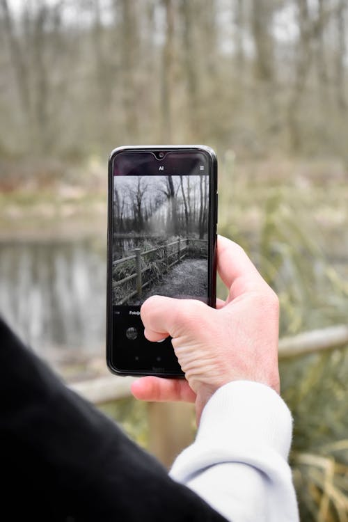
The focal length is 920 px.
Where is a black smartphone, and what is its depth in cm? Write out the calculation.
Pixel: (156, 246)
Edge pixels: (138, 375), (173, 147)
Span in pixels = sqrt((173 - 138)^2 + (375 - 147)^2) = 231 px
Physical span: about 15.6 cm
Distance from the camera = focal length * physical span / span in pixels = 920 * 15.6 / 231 = 62.1 cm
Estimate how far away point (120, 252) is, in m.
0.623
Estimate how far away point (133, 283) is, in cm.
62.6
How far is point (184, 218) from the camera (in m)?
0.612
